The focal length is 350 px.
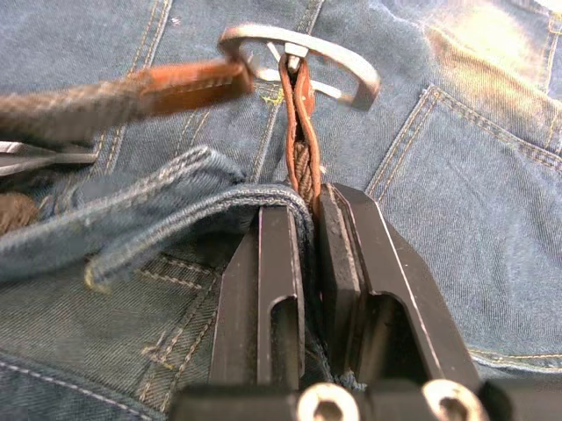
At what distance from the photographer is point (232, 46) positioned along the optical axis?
0.099m

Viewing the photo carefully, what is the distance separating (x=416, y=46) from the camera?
23.9 centimetres

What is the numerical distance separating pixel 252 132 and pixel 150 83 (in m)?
0.087

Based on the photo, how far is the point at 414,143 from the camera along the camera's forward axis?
0.205 meters

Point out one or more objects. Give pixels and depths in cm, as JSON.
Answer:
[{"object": "silver buckle", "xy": [336, 54], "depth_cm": 9.0}]

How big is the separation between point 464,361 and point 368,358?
0.67 inches

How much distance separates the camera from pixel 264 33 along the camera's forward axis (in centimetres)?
9.1

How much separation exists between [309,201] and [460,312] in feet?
0.397

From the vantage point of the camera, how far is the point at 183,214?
8.8 centimetres

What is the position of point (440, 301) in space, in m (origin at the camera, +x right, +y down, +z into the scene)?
(0.028, 0.016, 0.060)

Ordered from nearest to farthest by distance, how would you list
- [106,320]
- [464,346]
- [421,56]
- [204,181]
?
[464,346]
[204,181]
[106,320]
[421,56]

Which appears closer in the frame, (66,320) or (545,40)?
(66,320)

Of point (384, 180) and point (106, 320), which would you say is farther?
point (384, 180)

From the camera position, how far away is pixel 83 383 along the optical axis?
10.9 centimetres

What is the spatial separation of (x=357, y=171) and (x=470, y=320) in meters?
0.091

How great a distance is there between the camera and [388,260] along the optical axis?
0.213 ft

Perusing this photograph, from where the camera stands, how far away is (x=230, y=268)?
2.63 inches

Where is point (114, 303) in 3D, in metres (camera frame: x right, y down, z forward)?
(-0.060, 0.034, 0.122)
